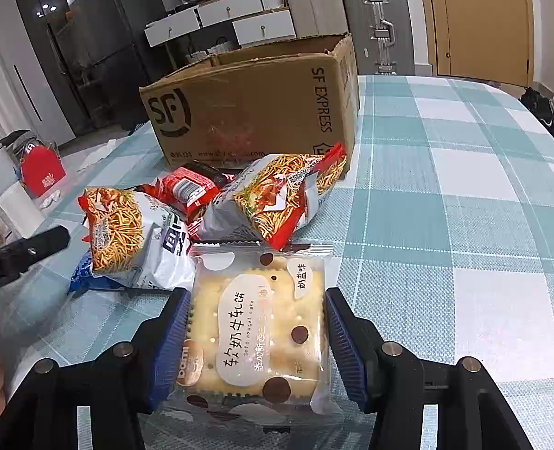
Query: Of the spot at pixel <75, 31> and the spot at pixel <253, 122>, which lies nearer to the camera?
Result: the spot at pixel <253, 122>
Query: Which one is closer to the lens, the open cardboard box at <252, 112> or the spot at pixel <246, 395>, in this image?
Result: the spot at pixel <246, 395>
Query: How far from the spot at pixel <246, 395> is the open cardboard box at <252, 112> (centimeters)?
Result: approx. 22.6 centimetres
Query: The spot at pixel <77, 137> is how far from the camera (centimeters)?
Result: approx. 264.2 centimetres
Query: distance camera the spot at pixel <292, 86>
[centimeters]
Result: approx. 21.4 centimetres
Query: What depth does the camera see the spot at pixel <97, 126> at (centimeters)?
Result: approx. 242.8 centimetres
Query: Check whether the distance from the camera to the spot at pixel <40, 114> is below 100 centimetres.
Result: no
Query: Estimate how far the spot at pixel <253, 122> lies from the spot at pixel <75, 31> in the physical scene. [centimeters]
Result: approx. 278.2 centimetres
